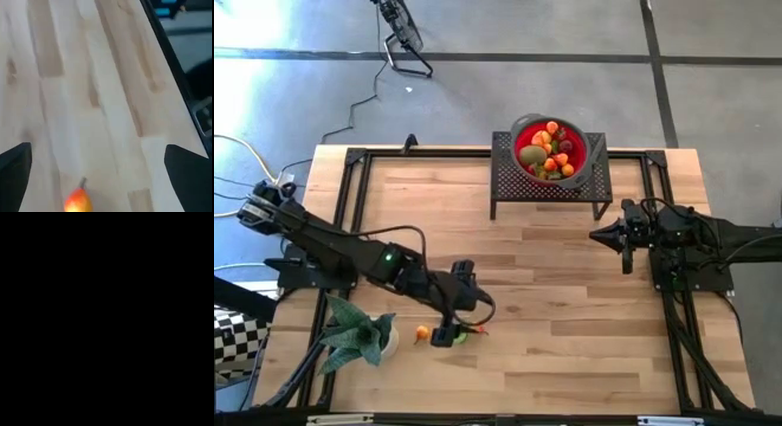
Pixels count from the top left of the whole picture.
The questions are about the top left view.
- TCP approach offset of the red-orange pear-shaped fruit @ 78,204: 3.9in.
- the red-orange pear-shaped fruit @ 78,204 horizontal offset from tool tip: Left 0.5in.
